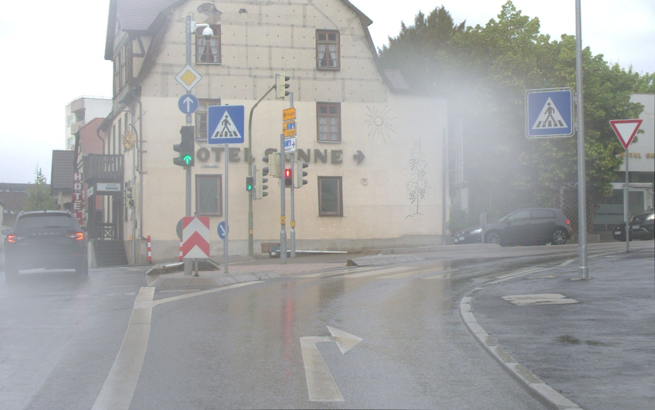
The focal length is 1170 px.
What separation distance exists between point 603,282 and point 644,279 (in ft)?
2.36

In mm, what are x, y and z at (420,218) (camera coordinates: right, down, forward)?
(3975, 755, 49057)

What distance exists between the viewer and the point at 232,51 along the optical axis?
47.2m

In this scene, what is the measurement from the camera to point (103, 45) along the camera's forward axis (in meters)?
22.7

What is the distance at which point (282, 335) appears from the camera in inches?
847

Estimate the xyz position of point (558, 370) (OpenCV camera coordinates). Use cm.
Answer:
(199, 143, 997)

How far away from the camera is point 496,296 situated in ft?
55.3

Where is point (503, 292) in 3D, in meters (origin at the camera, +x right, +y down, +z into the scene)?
(2.71, 1.39, 17.84)

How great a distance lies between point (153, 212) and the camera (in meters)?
46.0

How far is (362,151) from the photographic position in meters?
48.5

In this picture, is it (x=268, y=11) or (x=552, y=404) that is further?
(x=268, y=11)

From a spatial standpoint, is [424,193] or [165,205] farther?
[424,193]

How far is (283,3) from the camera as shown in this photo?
157 ft

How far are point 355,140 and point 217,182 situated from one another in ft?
19.9

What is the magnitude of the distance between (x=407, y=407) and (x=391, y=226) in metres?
40.2

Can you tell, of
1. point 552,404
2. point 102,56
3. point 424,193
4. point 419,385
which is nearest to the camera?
point 552,404

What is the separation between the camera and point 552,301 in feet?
51.4

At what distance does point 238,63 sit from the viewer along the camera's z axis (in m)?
47.3

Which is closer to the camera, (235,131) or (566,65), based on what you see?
(235,131)

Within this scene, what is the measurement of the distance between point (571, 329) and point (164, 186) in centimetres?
3468

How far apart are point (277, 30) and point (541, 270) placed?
26.2 m

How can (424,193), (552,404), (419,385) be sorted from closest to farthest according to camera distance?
(552,404) → (419,385) → (424,193)

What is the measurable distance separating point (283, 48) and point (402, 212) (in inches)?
328
